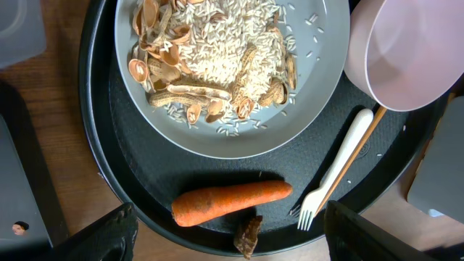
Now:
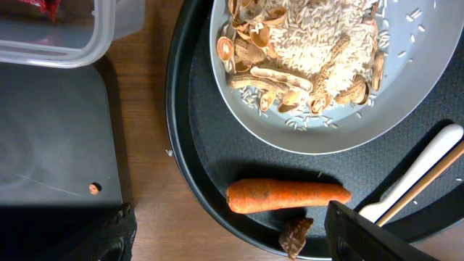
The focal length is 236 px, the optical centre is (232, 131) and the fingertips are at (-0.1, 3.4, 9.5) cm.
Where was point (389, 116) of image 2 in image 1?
[310, 110]
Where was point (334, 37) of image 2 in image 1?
[241, 47]
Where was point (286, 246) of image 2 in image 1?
[240, 247]
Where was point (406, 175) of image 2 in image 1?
[336, 159]
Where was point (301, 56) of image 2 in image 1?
[213, 68]
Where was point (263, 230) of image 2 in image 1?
[218, 236]
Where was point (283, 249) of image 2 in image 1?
[239, 250]
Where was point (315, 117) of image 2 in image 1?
[244, 122]
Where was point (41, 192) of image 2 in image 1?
out of view
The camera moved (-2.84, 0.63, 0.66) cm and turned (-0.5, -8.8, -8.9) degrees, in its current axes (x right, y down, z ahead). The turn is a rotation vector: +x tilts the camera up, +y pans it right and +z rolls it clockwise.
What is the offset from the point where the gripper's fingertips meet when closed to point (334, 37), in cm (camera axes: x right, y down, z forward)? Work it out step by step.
Same point in image 1: (241, 47)
Lens distortion: small
With the camera's turn undone = (241, 47) rotated by (0.5, 8.8, 8.9) degrees = (291, 48)
Shift in x = 291 - 334 = -43 px
Pixels from centre = 291 - 232 = 59 px
Depth = (focal length · move right - pixels from centre · move ahead) / shift = (236 · (-2.84) - 59 · 0.66) / (-43) = (-670.24 - 38.94) / (-43) = -709.18 / (-43) = 16.5 cm
Right of the camera = (x - centre x) · depth / focal length = (334 - 232) · 16.5 / 236 = 7.1 cm
Down from the camera = (y - centre y) · depth / focal length = (37 - 131) · 16.5 / 236 = -6.6 cm
Offset = (right, down, depth) - fingertips = (7.1, -6.6, 16.5) - (-0.1, 3.4, 9.5) = (7.2, -10.0, 7.0) cm
Between the fingers? no
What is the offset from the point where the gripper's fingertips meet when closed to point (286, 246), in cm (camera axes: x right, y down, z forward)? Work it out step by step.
Same point in image 1: (240, 247)
Lens distortion: small
With the camera's turn undone = (240, 247) rotated by (0.5, 8.8, 8.9) degrees = (258, 248)
Shift in x = 258 - 286 = -28 px
Pixels from centre = 258 - 232 = 26 px
Depth = (focal length · move right - pixels from centre · move ahead) / shift = (236 · (-2.84) - 26 · 0.66) / (-28) = (-670.24 - 17.16) / (-28) = -687.4 / (-28) = 24.6 cm
Right of the camera = (x - centre x) · depth / focal length = (286 - 232) · 24.6 / 236 = 5.6 cm
Down from the camera = (y - centre y) · depth / focal length = (246 - 131) · 24.6 / 236 = 12.0 cm
Offset = (right, down, depth) - fingertips = (5.6, 12.0, 24.6) - (-0.1, 3.4, 9.5) = (5.7, 8.6, 15.1) cm
Between the fingers? no
